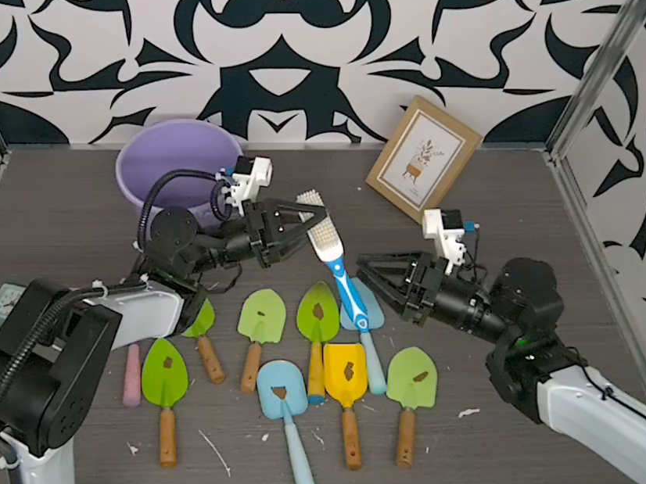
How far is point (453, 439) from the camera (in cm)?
86.7
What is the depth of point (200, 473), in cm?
84.1
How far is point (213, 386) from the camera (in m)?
0.897
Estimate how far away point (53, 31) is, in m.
1.054
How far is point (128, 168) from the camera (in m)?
0.957
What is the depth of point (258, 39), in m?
1.073
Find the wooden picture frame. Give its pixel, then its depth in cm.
(429, 152), 108.3 cm
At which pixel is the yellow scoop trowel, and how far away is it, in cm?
(346, 366), 92.4 cm
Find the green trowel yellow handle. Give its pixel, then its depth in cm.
(317, 310), 98.8 cm
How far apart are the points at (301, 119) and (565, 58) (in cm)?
51.0
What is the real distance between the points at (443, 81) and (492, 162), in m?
0.214
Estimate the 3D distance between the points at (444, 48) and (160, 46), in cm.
52.5
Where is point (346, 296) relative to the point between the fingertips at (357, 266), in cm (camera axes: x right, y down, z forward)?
-1.5, 3.8, -0.7
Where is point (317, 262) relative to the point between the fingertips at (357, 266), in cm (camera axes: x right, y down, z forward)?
-5.1, -0.4, 0.6
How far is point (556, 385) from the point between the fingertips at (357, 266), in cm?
25.6
